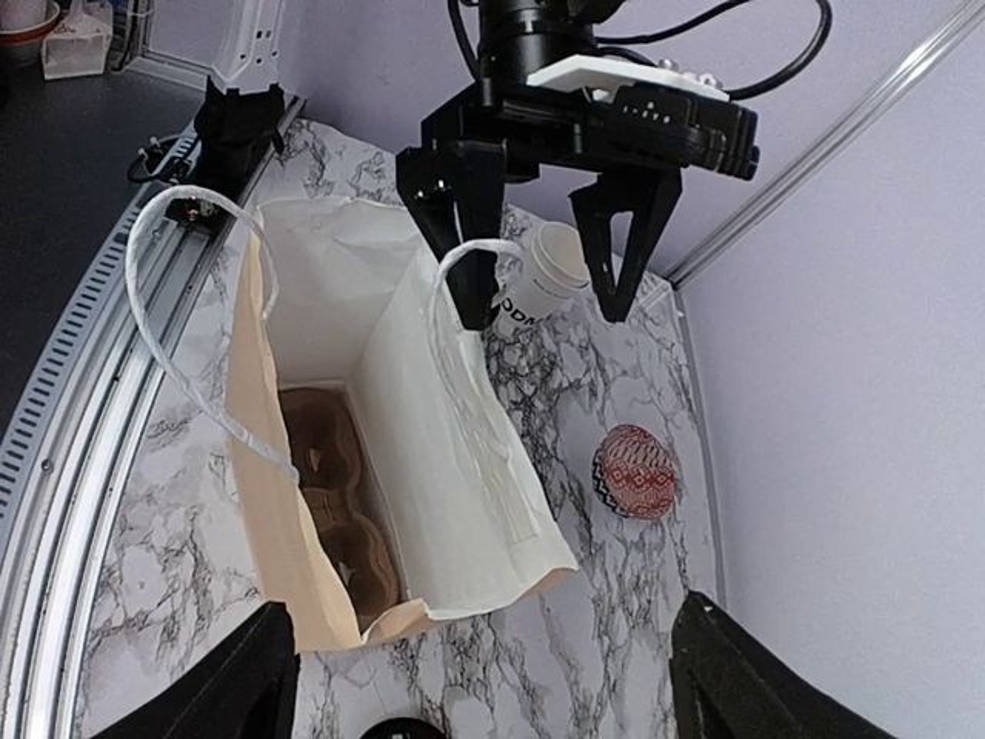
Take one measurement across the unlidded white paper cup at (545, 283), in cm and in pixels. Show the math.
True span ~ 6.4 cm
Edges: (522, 272), (572, 296)
Span in pixels = sqrt((572 - 522)**2 + (296 - 272)**2) = 55 px
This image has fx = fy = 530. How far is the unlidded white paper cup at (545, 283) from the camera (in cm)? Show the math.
Distance = focal length * true span / span in pixels = 530 * 6.4 / 55 = 61.7 cm
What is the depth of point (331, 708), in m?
0.366
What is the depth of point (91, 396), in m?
0.390
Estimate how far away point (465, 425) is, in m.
0.293
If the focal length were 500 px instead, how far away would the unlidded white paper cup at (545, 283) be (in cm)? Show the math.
Distance = focal length * true span / span in pixels = 500 * 6.4 / 55 = 58.2 cm
